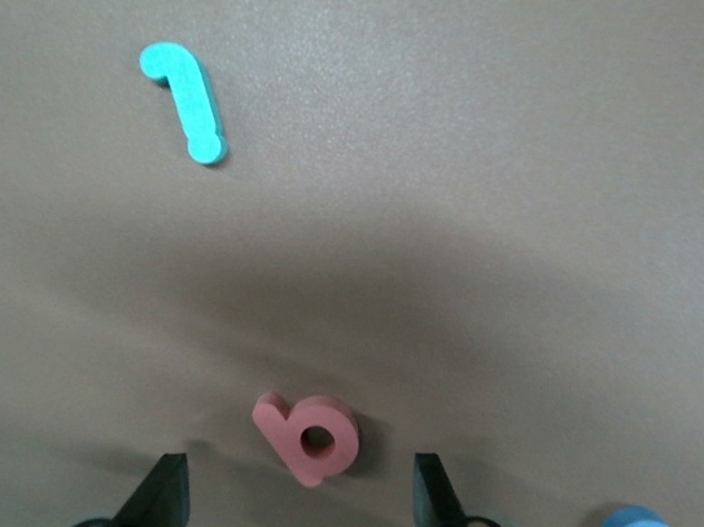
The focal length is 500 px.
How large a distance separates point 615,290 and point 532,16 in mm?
82

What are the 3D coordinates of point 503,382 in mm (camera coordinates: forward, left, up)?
(157, -47, -37)

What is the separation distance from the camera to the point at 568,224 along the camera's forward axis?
0.15 metres

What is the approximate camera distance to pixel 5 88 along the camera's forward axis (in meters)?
0.14

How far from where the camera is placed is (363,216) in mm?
148

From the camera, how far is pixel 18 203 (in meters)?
0.14

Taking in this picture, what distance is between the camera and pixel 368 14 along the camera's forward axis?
139mm

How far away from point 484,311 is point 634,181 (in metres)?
0.06

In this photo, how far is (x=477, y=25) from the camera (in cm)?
14.0

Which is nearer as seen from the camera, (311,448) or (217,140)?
(217,140)

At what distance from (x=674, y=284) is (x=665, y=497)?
72mm

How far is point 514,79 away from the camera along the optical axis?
143 mm

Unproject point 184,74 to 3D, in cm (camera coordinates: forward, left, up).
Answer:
(13.3, 4.4, 5.0)

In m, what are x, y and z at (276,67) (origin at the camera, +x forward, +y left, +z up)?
(0.140, 0.021, 0.054)

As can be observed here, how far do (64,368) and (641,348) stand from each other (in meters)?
0.18

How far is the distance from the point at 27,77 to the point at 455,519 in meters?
0.16

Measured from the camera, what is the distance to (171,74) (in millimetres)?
132

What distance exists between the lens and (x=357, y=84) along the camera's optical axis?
0.14 metres

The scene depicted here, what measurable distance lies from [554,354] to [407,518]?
0.07 metres
